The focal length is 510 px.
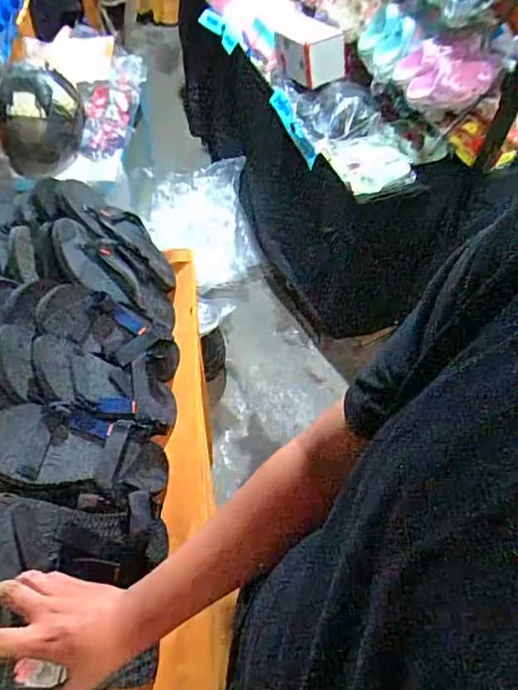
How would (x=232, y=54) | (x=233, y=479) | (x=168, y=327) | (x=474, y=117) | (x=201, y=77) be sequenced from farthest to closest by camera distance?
(x=201, y=77)
(x=232, y=54)
(x=233, y=479)
(x=474, y=117)
(x=168, y=327)

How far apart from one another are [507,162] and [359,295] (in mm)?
583

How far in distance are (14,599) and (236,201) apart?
5.787 feet

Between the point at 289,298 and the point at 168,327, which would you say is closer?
the point at 168,327

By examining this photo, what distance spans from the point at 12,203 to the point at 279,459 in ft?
2.40

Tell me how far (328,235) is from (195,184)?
72.0 cm

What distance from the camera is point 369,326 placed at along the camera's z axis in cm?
182.6

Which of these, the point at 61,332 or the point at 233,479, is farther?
the point at 233,479

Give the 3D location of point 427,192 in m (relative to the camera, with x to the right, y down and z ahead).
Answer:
(0.473, -0.427, 1.427)

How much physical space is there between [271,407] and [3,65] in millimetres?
1283

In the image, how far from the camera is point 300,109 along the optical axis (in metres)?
1.51

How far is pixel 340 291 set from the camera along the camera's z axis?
5.747 ft

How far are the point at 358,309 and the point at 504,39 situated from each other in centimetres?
86.1

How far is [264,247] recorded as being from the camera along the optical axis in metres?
2.02

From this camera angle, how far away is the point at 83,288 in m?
0.83

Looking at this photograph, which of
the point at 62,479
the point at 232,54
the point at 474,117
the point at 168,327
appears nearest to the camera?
the point at 62,479

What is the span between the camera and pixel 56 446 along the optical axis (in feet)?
2.27

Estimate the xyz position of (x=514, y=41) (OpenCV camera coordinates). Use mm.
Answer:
(600, -713, 1197)

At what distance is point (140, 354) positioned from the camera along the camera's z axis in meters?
0.85

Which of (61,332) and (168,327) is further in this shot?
(168,327)

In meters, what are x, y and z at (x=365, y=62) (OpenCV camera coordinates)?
(0.298, -0.789, 1.421)

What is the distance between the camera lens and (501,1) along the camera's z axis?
1.03 m

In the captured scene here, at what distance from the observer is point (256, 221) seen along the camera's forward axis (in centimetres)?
198.3
